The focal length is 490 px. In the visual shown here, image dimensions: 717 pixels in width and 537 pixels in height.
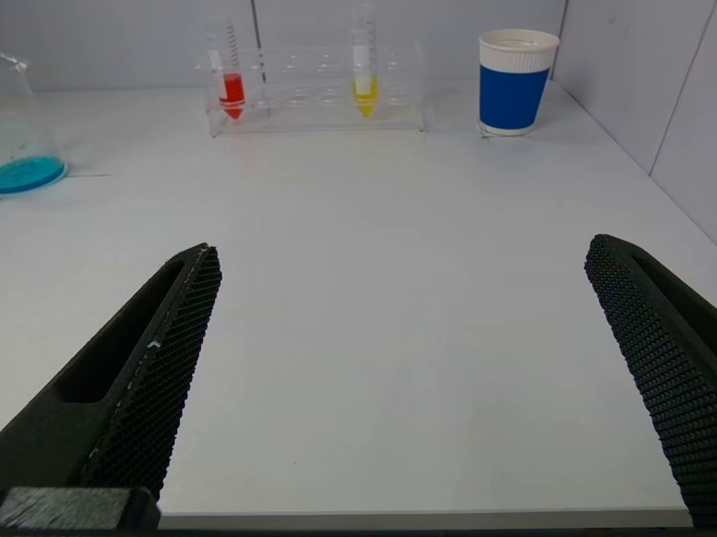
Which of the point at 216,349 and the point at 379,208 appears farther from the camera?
the point at 379,208

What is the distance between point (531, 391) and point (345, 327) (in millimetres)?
112

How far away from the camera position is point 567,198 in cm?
41.0

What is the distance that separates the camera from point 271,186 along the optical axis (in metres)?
0.445

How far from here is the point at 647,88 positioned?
43.9 centimetres

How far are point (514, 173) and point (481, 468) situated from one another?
0.993ft

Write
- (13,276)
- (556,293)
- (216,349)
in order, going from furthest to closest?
(13,276)
(556,293)
(216,349)

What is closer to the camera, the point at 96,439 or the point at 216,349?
the point at 96,439

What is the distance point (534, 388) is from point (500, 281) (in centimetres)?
9.0

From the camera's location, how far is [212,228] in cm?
39.1

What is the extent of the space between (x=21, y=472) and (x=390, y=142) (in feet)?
1.574

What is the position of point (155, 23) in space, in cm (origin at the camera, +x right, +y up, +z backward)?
(-26.5, 32.0, -63.9)

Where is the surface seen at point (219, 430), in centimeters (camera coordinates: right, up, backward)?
(-6.9, -8.1, -24.2)

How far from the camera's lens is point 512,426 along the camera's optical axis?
0.780 feet

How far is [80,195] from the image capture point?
0.444 m

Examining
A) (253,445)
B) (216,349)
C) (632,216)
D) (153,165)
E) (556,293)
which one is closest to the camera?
(253,445)

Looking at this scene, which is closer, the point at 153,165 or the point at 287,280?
the point at 287,280

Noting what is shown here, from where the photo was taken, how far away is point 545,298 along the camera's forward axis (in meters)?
0.312

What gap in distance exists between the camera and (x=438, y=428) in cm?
23.9

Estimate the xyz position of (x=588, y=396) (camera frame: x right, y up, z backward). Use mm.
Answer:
(120, -67, -250)

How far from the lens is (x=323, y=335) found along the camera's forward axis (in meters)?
0.292

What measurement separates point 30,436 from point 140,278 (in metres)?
0.292

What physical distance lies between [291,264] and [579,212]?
235mm
